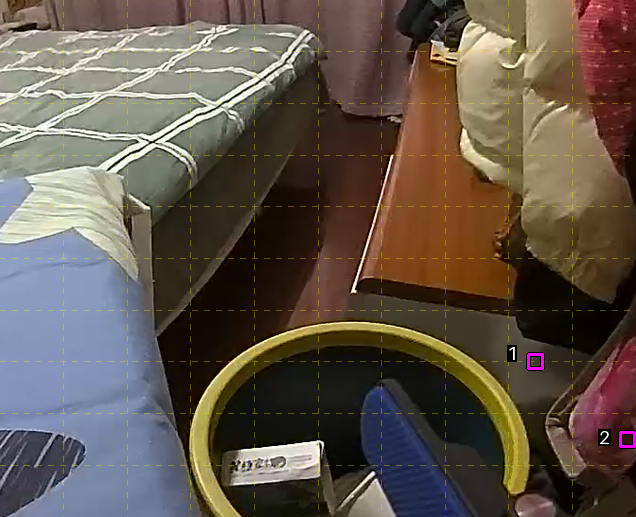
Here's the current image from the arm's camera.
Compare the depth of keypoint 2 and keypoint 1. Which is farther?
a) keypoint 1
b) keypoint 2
a) keypoint 1
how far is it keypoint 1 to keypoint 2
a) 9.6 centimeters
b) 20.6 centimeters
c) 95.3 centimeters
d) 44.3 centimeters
d) 44.3 centimeters
